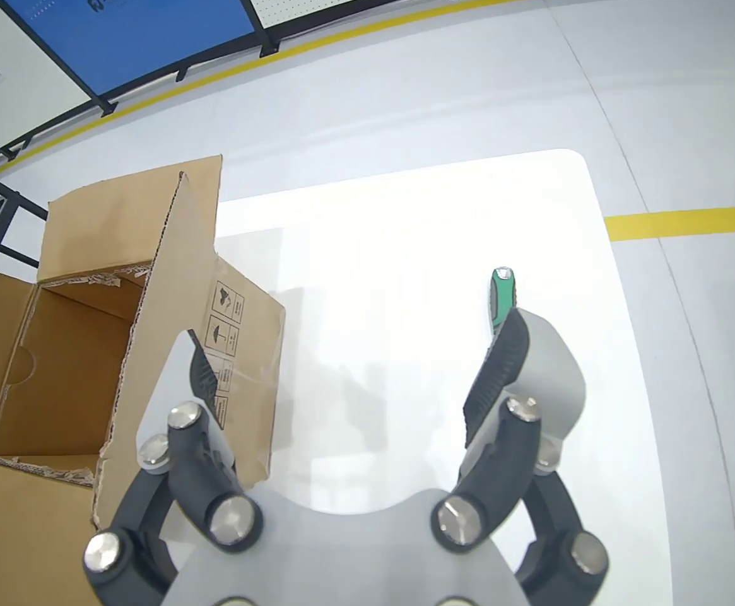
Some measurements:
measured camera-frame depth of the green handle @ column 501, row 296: 35.8 centimeters
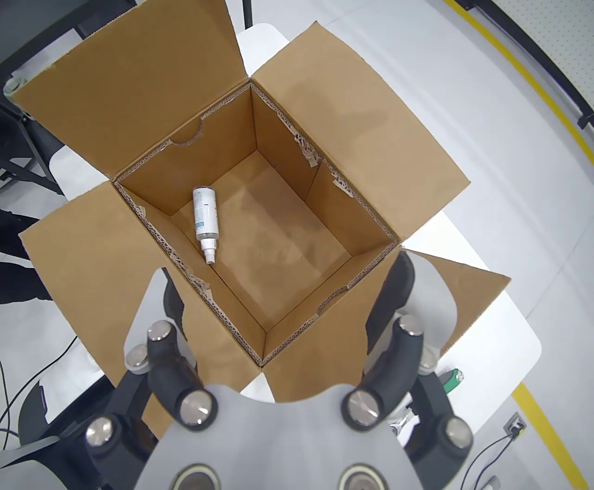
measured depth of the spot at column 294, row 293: 41.6 centimeters
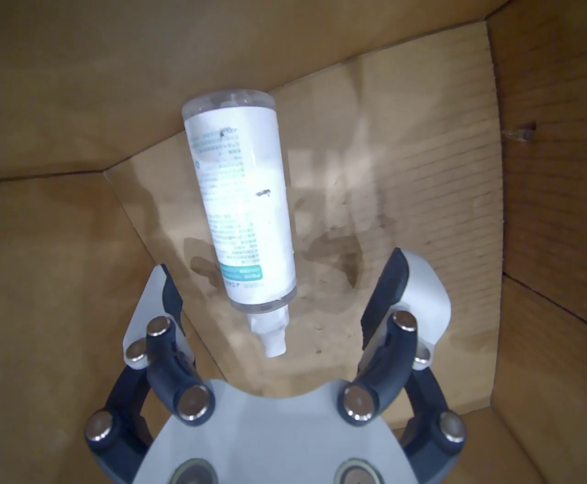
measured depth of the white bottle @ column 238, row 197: 9.8 centimeters
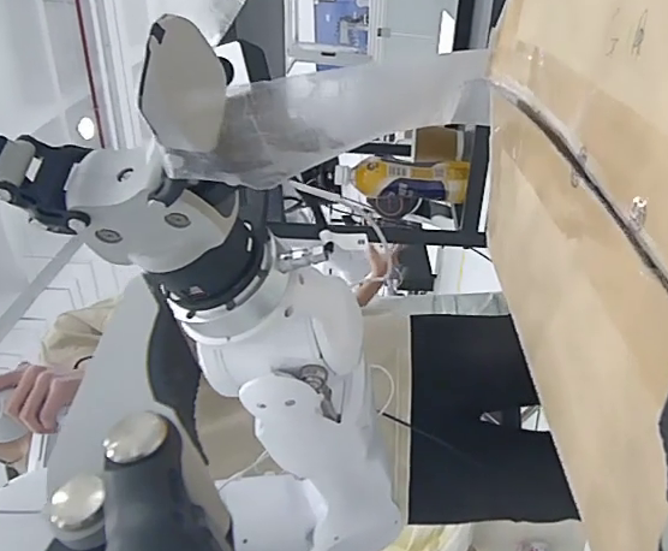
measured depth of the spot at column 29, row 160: 30.4 centimeters
